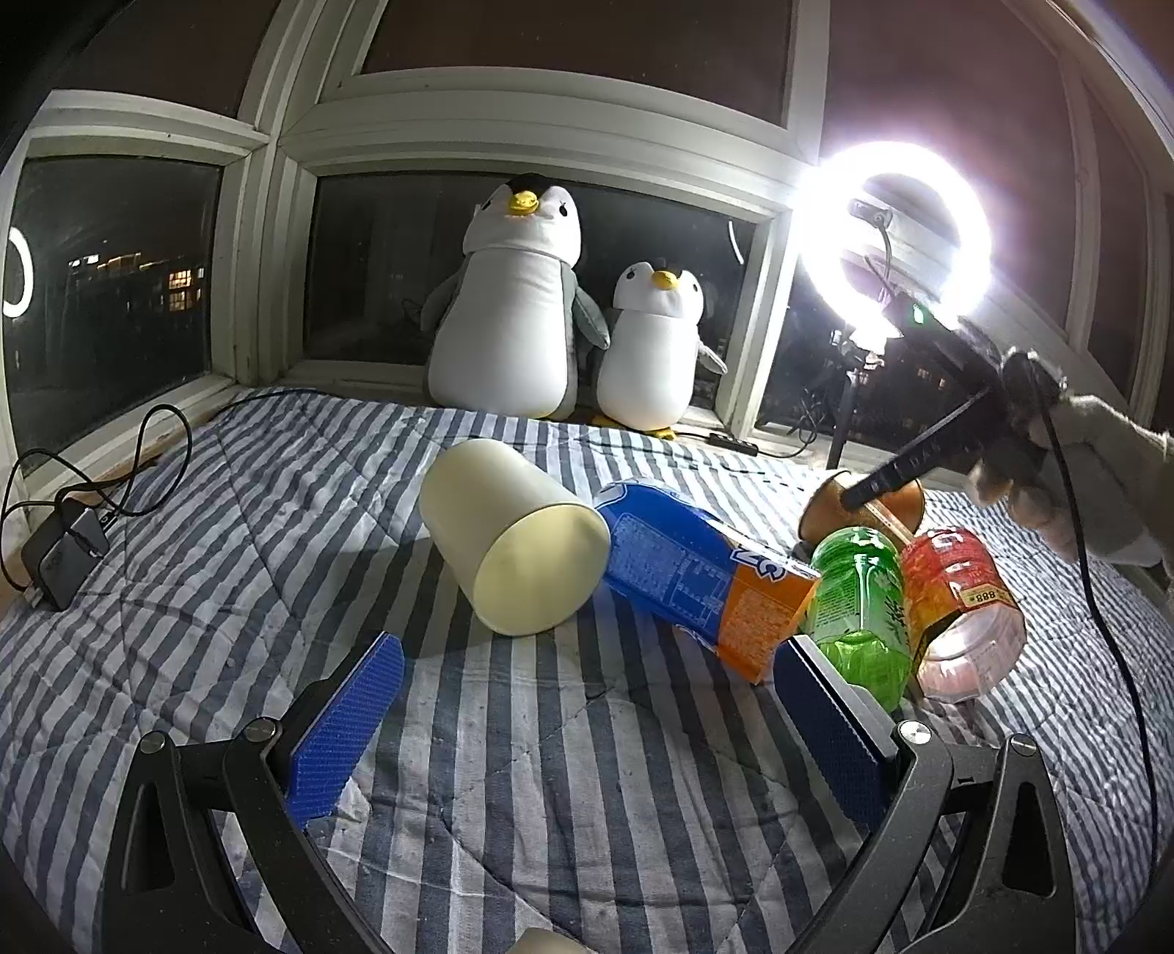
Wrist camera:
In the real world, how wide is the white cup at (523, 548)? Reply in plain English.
Probably around 65 mm.
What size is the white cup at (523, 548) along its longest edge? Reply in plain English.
I'd put the white cup at (523, 548) at 108 mm.
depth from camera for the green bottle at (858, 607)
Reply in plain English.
The camera is 183 mm from the green bottle at (858, 607).
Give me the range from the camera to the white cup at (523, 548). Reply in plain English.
The depth is 188 mm.
